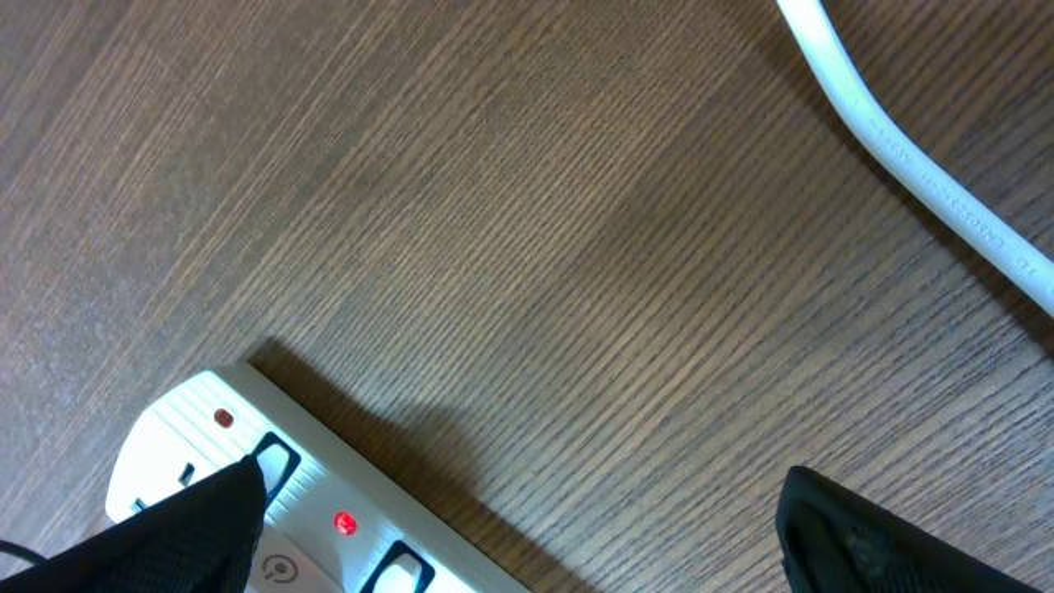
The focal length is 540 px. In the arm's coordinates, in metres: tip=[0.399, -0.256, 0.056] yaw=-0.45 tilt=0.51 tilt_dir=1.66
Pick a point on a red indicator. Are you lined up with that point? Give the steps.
Red indicator: pixel (346, 524)
Where the gripper would land: (582, 415)
Offset right in the image ≈ -0.067 m
Offset up in the image ≈ -0.034 m
Image right, in the arm's axes = (cos(yaw), sin(yaw)) = (cos(-0.45), sin(-0.45)) = (0.900, -0.435)
Image up, in the arm's axes = (-sin(yaw), cos(yaw)) = (0.435, 0.900)
Move = offset right · image right + offset up · image up = -0.067 · (0.900, -0.435) + (-0.034) · (0.435, 0.900) = (-0.075, -0.001) m
New position = tip + move = (0.399, -0.256) + (-0.075, -0.001) = (0.324, -0.257) m
Distance to move = √((-0.075)² + (-0.001)²) = 0.075 m
Lined up (within 0.02 m)? 0.075 ≥ 0.02, so no
